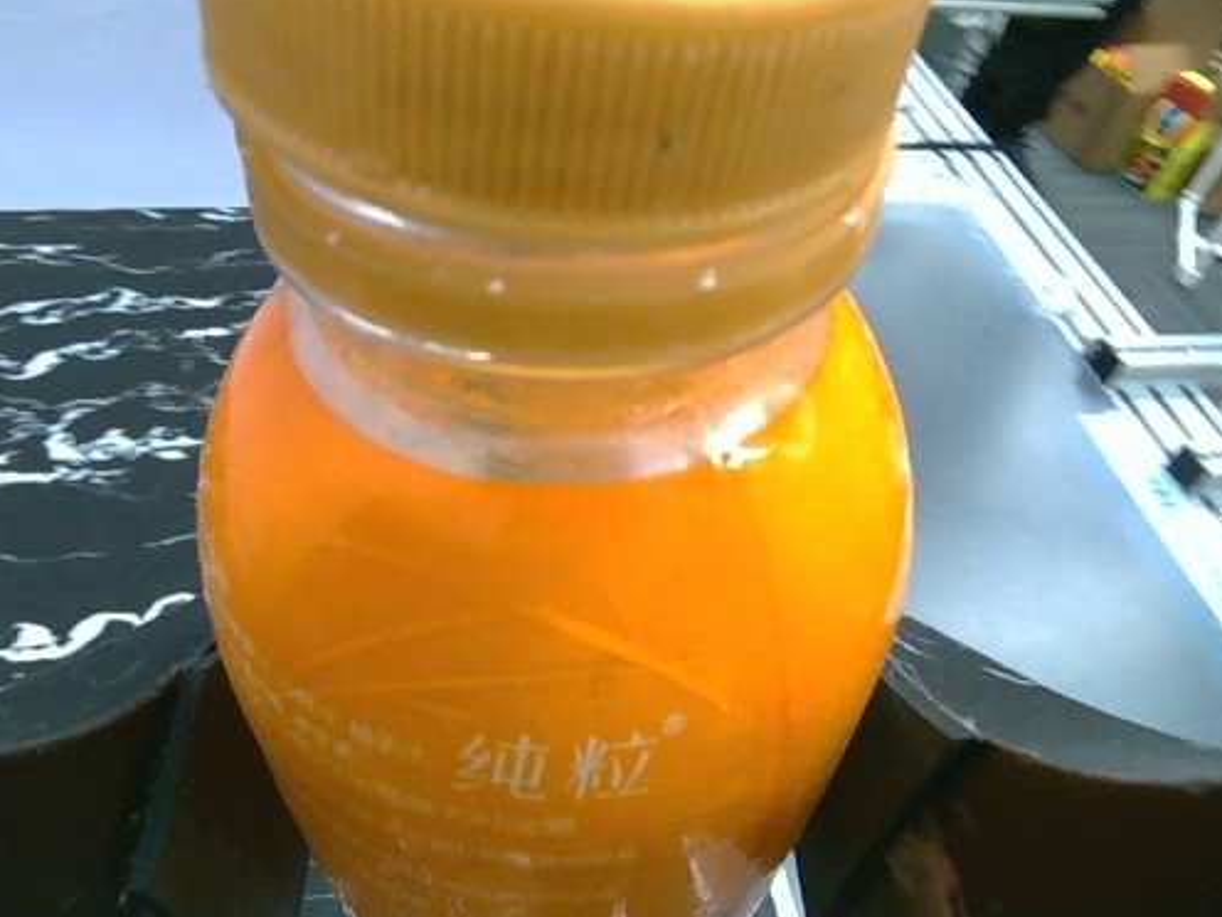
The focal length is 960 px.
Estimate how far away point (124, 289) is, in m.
0.705
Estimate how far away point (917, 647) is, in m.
0.098
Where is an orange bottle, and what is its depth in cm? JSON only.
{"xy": [555, 496], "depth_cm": 6.4}
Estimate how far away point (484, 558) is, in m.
0.065
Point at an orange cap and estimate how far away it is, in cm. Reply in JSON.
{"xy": [577, 52], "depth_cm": 4.5}
